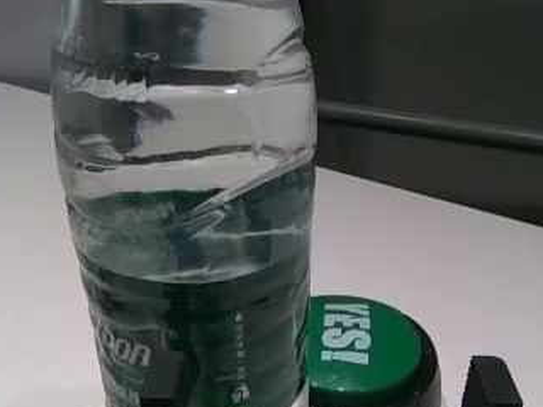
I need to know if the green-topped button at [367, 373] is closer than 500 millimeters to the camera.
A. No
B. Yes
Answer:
B.
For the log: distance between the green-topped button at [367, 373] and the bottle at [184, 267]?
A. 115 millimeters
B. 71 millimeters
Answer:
A.
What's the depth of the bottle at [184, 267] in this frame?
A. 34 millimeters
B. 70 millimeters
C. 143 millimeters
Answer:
C.
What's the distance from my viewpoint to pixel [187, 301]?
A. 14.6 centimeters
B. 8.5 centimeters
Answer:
A.
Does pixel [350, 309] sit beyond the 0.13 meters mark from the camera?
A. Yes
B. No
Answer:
A.
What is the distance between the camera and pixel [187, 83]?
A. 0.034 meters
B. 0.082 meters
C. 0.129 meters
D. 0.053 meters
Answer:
C.
